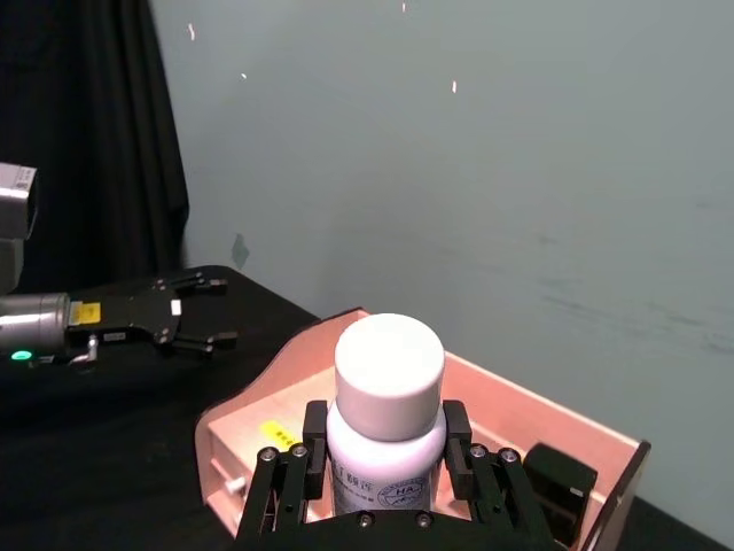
farther from camera: the spot at [271, 38] or the spot at [685, 136]?
I think the spot at [271, 38].

Let me know the depth of the spot at [494, 287].
505 millimetres, roughly.

If I'm looking through this camera, how far away is the spot at [343, 200]?
About 657 millimetres from the camera.

How far off is the spot at [203, 509] from whoever took this picture?
About 393 millimetres.

How far from the spot at [685, 136] is the spot at [271, 38]?
Roughly 583 millimetres.

How far does the spot at [223, 218] lie from the point of view of this shot?
It's 937 millimetres away.

From the camera, how far is the spot at [559, 63]?
406 millimetres.

